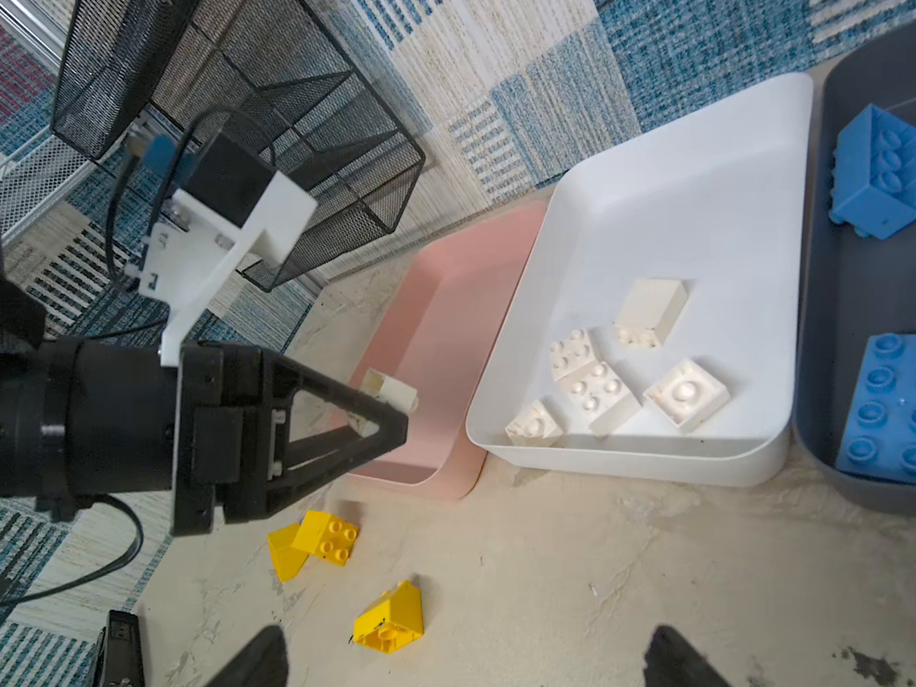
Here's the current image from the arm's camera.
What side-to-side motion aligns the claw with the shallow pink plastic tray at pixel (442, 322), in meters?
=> left by 0.023 m
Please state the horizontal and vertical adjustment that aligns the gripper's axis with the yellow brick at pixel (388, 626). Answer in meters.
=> left by 0.047 m; down by 0.158 m
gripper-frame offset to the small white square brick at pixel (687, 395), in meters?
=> right by 0.126 m; down by 0.027 m; forward by 0.164 m
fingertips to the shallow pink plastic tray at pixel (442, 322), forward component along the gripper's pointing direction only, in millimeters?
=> 403 mm
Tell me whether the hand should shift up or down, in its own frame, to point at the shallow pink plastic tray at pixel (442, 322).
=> down
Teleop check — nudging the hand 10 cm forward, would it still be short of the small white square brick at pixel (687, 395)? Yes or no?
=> yes
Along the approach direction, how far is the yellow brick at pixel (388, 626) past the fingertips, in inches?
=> 5.0 in
